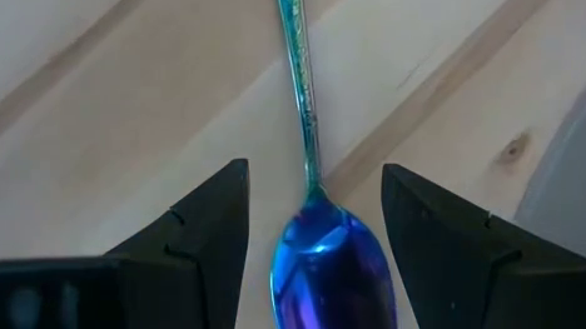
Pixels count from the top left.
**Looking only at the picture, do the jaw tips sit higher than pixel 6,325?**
yes

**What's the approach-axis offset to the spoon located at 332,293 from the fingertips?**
0.3 in

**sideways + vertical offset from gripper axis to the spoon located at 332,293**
0.2 in right; 1.8 in down

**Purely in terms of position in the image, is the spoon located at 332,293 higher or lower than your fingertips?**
lower

